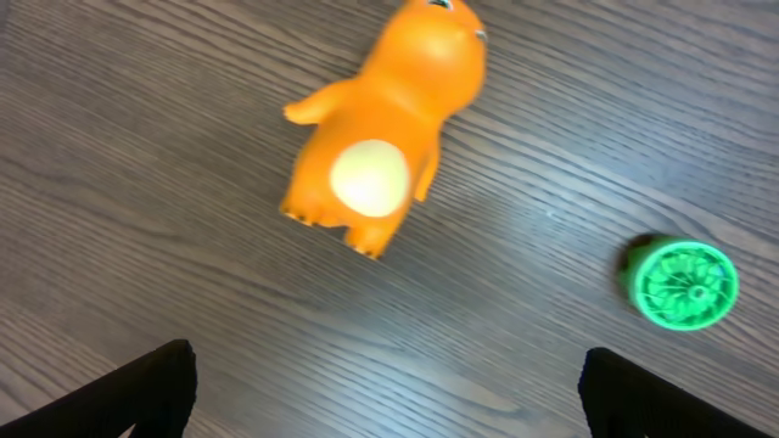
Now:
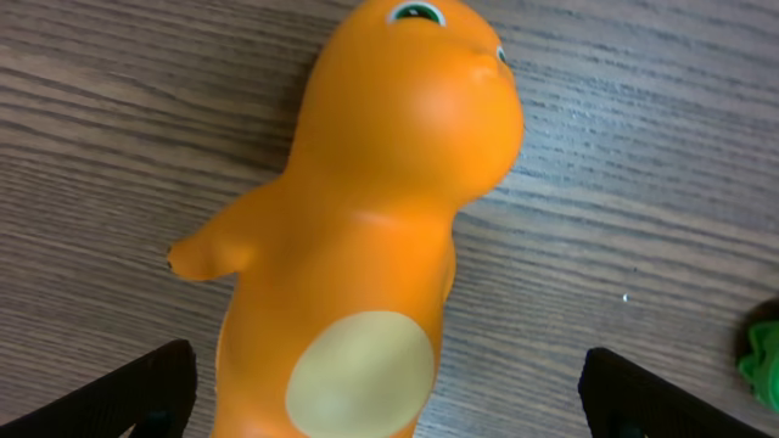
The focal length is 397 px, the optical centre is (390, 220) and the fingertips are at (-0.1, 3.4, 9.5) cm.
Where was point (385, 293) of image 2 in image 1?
[393, 136]
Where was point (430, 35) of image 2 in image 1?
[441, 13]
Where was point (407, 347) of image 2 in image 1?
[398, 166]
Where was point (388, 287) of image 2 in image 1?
[395, 134]
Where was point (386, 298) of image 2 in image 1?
[392, 139]
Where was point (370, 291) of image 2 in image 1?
[386, 132]
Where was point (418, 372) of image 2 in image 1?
[399, 184]
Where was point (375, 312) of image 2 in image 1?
[385, 142]
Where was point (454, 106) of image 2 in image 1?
[447, 47]
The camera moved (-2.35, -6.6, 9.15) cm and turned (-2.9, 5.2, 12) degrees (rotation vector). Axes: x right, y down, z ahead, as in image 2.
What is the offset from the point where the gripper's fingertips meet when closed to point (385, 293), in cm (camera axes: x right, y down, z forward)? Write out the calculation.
Match in image 1: (393, 136)
Lens distortion: small
Corrected for the turn = (393, 136) rotated by (2.9, -5.2, -12) degrees = (337, 119)
Parallax in y = 119 - 293 = -174 px
Pixels from centre = 119 - 220 = -101 px
Depth = (focal length · move down - pixels from centre · move ahead) / parallax = (397 · (-6.6) - (-101) · 9.15) / (-174) = (-2620.2 - (-924.15)) / (-174) = -1696.05 / (-174) = 9.7 cm
Right of the camera = (x - centre x) · depth / focal length = (385 - 390) · 9.7 / 397 = -0.1 cm
Down from the camera = (y - centre y) · depth / focal length = (293 - 220) · 9.7 / 397 = 1.8 cm
Offset = (right, down, depth) - fingertips = (-0.1, 1.8, 9.7) - (-0.1, 3.4, 9.5) = (0.0, -1.6, 0.2) cm
Between the fingers? maybe
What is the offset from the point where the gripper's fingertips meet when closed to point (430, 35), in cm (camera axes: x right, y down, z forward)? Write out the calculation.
Match in image 1: (441, 13)
Lens distortion: small
Corrected for the turn = (441, 13) rotated by (2.9, -5.2, -12) degrees = (359, -15)
Parallax in x = 359 - 430 = -71 px
Pixels from centre = 359 - 390 = -31 px
Depth = (focal length · move right - pixels from centre · move ahead) / parallax = (397 · (-2.35) - (-31) · 9.15) / (-71) = (-932.95 - (-283.65)) / (-71) = -649.3 / (-71) = 9.1 cm
Right of the camera = (x - centre x) · depth / focal length = (430 - 390) · 9.1 / 397 = 0.9 cm
Down from the camera = (y - centre y) · depth / focal length = (35 - 220) · 9.1 / 397 = -4.2 cm
Offset = (right, down, depth) - fingertips = (0.9, -4.2, 9.1) - (-0.1, 3.4, 9.5) = (1.0, -7.6, -0.4) cm
Between the fingers? no
